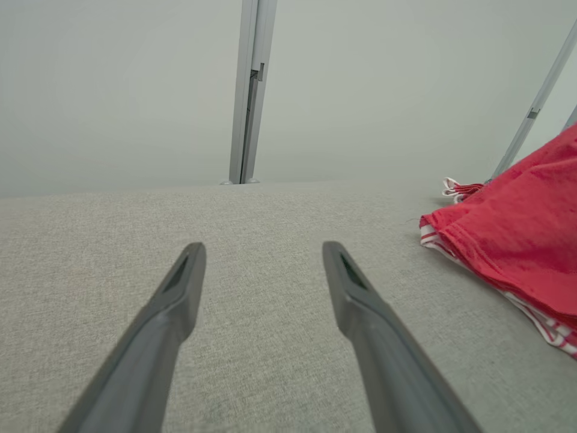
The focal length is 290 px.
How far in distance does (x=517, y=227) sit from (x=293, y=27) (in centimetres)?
55.4

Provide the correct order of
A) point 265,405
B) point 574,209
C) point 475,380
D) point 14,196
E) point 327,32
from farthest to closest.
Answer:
point 327,32 → point 14,196 → point 574,209 → point 475,380 → point 265,405

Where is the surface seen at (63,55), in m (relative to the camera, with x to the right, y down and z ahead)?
(-0.375, -0.269, 0.469)

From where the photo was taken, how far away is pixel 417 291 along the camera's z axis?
0.26 m

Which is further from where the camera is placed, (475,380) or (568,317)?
(568,317)

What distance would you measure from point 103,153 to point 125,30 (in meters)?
0.22

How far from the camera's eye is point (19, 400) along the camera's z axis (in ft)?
0.43

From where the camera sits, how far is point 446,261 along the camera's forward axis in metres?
0.31

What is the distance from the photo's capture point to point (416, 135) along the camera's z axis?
0.90 m

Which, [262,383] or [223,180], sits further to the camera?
[223,180]

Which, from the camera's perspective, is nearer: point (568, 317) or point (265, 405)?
point (265, 405)

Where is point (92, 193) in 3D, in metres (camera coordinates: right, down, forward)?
(-0.229, -0.027, 0.331)

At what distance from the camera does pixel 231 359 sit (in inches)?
6.82

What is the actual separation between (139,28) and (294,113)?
35.4cm

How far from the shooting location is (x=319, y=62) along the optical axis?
2.201 feet

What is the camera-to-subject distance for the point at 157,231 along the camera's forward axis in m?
0.27

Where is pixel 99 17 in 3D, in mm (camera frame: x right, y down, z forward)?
(-310, -327, 468)

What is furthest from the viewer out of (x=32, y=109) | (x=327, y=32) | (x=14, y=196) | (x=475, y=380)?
(x=327, y=32)

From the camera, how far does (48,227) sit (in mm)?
259

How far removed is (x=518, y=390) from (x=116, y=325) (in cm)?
27.2

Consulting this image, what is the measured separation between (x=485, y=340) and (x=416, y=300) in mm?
56

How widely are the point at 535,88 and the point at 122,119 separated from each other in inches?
49.04
